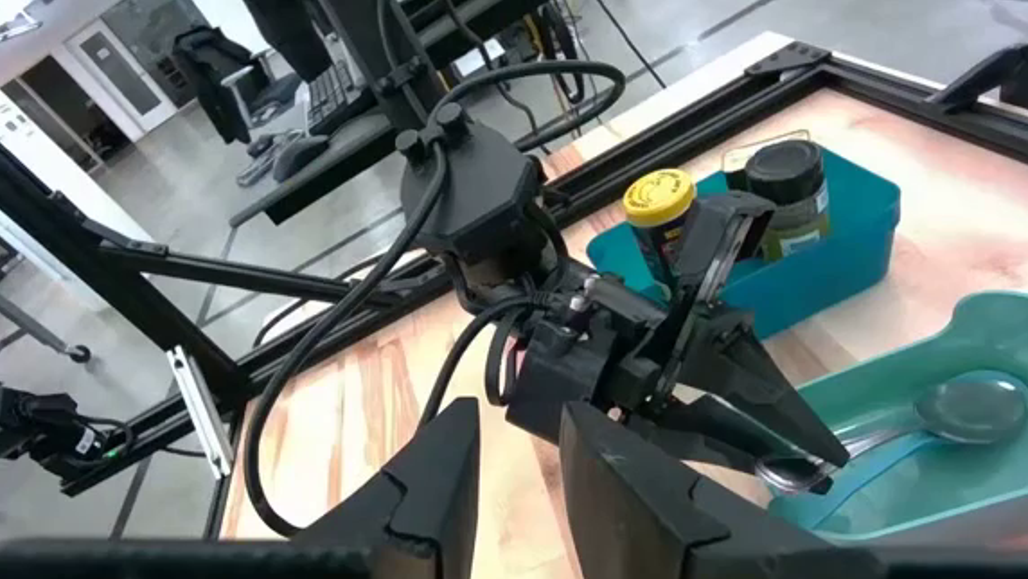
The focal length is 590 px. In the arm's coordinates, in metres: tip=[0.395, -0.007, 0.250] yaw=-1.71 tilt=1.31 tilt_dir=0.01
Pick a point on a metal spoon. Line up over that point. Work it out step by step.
Metal spoon: pixel (973, 410)
Spot straight below the gripper: below the image
Error right in the image ≈ 0.155 m
Error up in the image ≈ 0.132 m
Image right, in the arm's axes = (cos(yaw), sin(yaw)) = (cos(-1.71), sin(-1.71)) = (-0.139, -0.990)
Image up, in the arm's axes = (-sin(yaw), cos(yaw)) = (0.990, -0.139)
Move = error right × image right + error up × image up = 0.155 × (-0.139, -0.990) + 0.132 × (0.990, -0.139) = (0.109, -0.172) m
New position = tip + move = (0.395, -0.007) + (0.109, -0.172) = (0.504, -0.179) m
Distance to move = √(0.109² + (-0.172)²) = 0.204 m
Lined up before the move (within 0.02 m)? 0.204 ≥ 0.02, so no
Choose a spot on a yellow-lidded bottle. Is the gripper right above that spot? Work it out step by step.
Yellow-lidded bottle: pixel (660, 195)
Spot straight below the gripper: below the image
Error right in the image ≈ 0.063 m
Error up in the image ≈ 0.297 m
Image right, in the arm's axes = (cos(yaw), sin(yaw)) = (cos(-1.71), sin(-1.71)) = (-0.139, -0.990)
Image up, in the arm's axes = (-sin(yaw), cos(yaw)) = (0.990, -0.139)
Move = error right × image right + error up × image up = 0.063 × (-0.139, -0.990) + 0.297 × (0.990, -0.139) = (0.285, -0.104) m
New position = tip + move = (0.395, -0.007) + (0.285, -0.104) = (0.680, -0.111) m
Distance to move = √(0.285² + (-0.104)²) = 0.303 m
Lined up (within 0.02 m)? 0.303 ≥ 0.02, so no
